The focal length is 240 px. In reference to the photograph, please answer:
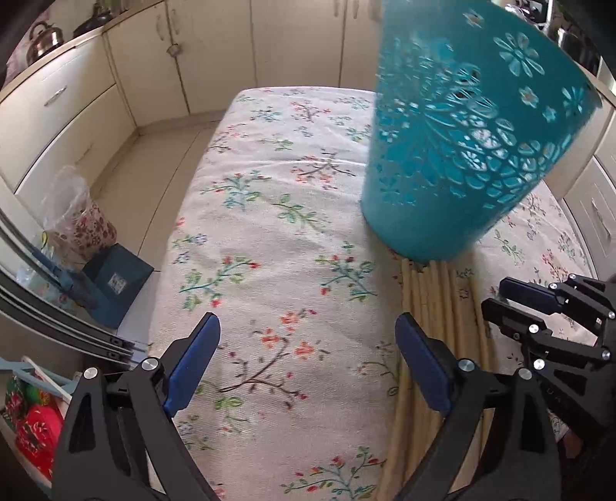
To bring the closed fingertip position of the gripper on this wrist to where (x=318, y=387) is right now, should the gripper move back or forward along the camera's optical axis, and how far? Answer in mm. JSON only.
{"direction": "back", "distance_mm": 19}

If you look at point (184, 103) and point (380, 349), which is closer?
point (380, 349)

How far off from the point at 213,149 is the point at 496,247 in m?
0.29

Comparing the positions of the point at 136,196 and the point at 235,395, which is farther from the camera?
the point at 136,196

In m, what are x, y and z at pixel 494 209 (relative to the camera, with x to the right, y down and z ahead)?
(0.096, -0.021, 0.092)

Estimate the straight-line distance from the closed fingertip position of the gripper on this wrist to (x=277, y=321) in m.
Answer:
0.02

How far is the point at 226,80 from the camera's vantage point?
82.9 centimetres

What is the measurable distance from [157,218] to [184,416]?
2.644ft

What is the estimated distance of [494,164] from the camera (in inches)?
2.78

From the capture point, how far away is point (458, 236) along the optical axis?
12.0 cm

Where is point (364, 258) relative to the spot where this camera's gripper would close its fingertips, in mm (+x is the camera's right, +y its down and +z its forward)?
(39, -29, 25)

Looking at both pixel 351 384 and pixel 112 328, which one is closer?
pixel 351 384

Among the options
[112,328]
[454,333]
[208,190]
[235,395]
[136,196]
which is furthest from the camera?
[136,196]

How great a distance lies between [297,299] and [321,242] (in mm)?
43

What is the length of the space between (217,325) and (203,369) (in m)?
0.03

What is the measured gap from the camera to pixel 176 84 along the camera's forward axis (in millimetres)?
793

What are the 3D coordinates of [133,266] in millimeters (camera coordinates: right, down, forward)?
(-549, 51, 604)

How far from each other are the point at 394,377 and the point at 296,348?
5.9cm

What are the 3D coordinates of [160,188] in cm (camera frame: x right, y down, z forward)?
(-58.8, -24.9, 80.1)

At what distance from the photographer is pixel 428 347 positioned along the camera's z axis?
8.0 centimetres

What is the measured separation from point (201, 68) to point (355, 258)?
44.53 inches

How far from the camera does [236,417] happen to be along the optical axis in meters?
0.10

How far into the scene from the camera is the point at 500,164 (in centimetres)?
6.8

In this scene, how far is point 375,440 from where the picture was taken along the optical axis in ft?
0.31

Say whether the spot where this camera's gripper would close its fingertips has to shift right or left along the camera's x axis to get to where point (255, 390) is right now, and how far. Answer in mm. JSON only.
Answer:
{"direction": "left", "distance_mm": 27}

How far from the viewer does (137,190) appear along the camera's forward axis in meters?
0.80

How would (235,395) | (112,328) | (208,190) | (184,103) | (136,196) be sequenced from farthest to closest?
(184,103) > (136,196) > (112,328) > (208,190) > (235,395)
